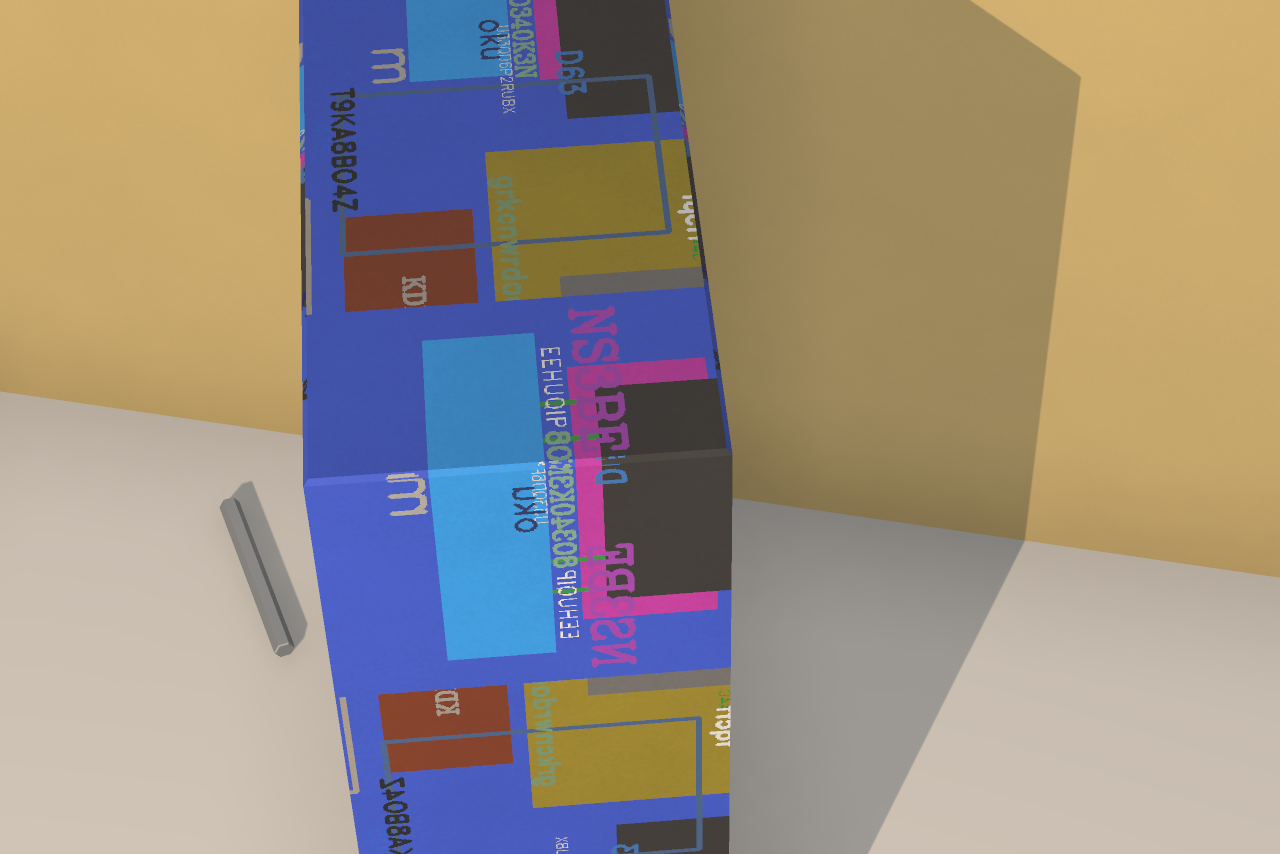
(1) How far is the spot at pixel x=862, y=751 from me, looking through this camera? Use inches. Answer in JSON.
Solution: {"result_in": 25.5}
(2) Need depth of the spot at pixel x=104, y=66 from the camera. Use inches. Answer in JSON.
Solution: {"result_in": 25.1}
(3) Let me know the depth of the spot at pixel x=957, y=60. Use inches. Answer in JSON.
Solution: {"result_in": 23.1}
(4) Out of the spot at pixel x=603, y=777 and the spot at pixel x=77, y=123, which one is the farther away? Answer in JSON.
Solution: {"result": "spot at pixel x=77, y=123"}
(5) How far would I have to move to get from the spot at pixel x=104, y=66 to the spot at pixel x=862, y=751 in a straight line? Use inches. Answer in JSON.
Solution: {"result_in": 8.7}
(6) In this photo, does the spot at pixel x=682, y=363 lie less than 10 inches from the point the shot was taken from? Answer in JSON.
Solution: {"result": false}
(7) What is the depth value of the spot at pixel x=947, y=788? Use inches. Answer in JSON.
Solution: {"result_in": 25.3}
